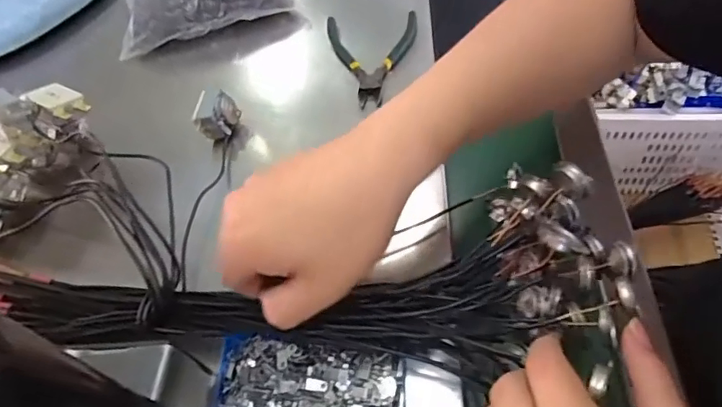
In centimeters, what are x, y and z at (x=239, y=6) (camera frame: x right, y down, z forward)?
(-12.3, -20.6, 54.7)

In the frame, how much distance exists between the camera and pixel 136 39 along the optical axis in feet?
1.786

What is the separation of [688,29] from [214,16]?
44.6 centimetres

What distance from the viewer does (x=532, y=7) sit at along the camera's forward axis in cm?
33.5

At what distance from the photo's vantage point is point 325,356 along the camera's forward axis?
341 millimetres

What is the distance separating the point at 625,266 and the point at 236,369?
24.5 cm

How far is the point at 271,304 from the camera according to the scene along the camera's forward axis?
0.970 feet

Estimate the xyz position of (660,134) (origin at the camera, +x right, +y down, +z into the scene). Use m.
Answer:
(0.647, -0.147, 1.032)

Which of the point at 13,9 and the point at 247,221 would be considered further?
the point at 13,9

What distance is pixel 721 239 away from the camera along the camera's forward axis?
1160 millimetres

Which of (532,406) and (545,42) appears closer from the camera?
(532,406)

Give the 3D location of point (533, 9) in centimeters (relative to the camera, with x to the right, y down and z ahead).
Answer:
(12.0, -13.4, 33.4)

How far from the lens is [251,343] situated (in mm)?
351

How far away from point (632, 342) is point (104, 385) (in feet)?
0.729

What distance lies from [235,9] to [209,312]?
0.339 metres

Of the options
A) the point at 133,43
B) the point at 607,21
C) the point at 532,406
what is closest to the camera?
the point at 532,406

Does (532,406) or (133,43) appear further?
(133,43)

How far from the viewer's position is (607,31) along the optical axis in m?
0.326

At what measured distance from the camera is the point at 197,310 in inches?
13.62

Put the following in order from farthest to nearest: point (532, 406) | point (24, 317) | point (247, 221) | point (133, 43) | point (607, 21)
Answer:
point (133, 43) → point (24, 317) → point (607, 21) → point (247, 221) → point (532, 406)

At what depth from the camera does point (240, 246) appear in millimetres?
282

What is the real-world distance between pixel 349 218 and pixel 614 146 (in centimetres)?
99.8

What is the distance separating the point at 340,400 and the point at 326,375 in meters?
0.017
